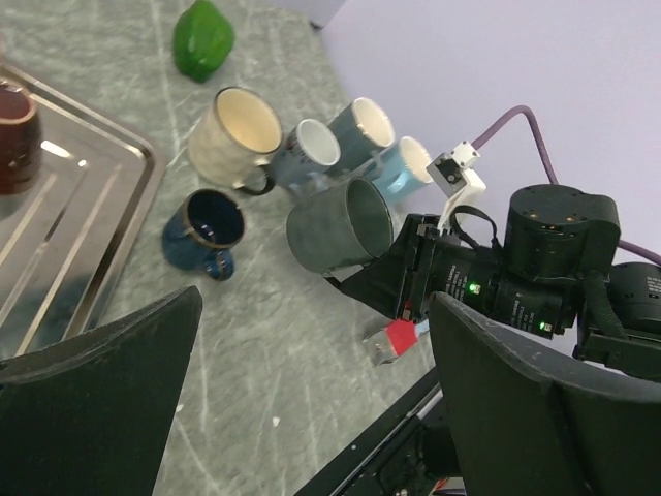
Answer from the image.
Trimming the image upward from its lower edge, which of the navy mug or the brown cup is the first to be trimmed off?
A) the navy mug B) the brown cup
A
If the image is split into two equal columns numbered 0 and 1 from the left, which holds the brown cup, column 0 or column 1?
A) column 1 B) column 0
B
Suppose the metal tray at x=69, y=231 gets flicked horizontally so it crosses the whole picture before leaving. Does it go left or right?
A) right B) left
A
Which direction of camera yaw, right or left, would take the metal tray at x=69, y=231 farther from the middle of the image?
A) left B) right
B
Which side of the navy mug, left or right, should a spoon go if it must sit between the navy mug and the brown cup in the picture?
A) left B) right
A
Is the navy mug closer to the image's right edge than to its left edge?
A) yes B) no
B
